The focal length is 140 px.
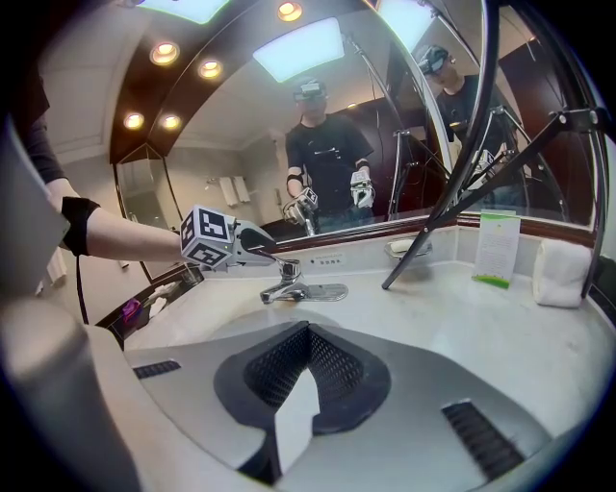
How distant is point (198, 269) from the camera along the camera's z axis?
31.79 inches

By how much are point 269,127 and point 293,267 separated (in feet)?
6.950

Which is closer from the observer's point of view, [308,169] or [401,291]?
[401,291]

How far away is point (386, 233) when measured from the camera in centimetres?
34.1

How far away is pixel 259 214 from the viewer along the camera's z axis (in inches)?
80.08

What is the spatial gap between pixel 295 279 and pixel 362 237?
7.97 inches

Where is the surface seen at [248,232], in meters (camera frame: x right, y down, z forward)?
(-0.141, -0.038, 0.323)

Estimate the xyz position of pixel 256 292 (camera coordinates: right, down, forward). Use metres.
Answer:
(-0.188, 0.157, 0.489)

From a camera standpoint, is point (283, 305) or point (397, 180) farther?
point (397, 180)

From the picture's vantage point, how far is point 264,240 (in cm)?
34.3

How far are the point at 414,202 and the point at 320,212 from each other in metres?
0.603

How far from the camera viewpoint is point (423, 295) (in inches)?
10.00

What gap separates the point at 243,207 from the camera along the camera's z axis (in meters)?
1.794

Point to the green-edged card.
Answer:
(498,247)

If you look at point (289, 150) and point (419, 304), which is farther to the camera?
point (289, 150)

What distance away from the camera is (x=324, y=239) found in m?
0.412

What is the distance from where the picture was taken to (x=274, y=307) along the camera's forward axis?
1.264 feet

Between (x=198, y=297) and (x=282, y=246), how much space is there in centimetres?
52.2
